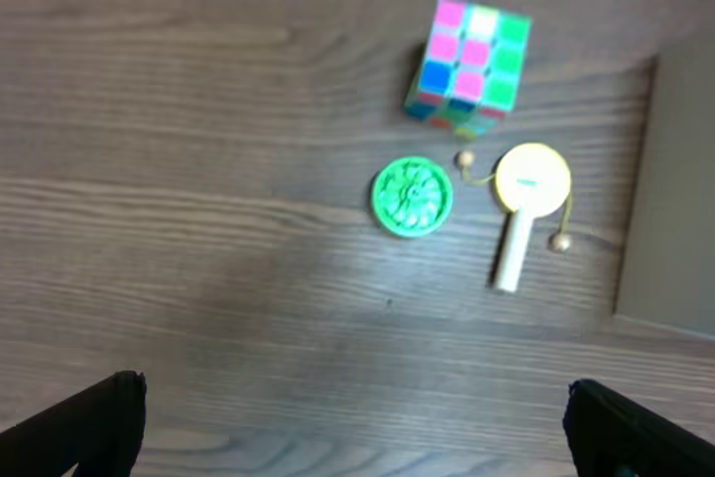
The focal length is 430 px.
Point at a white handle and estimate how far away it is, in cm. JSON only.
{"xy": [514, 245], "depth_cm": 28.8}
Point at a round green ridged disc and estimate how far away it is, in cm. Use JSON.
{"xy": [412, 191], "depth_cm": 27.8}
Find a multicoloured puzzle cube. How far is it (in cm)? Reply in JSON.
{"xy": [461, 97], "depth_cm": 24.7}
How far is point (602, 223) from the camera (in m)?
0.302
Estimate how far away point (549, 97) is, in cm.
30.5
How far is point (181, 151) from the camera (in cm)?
30.0
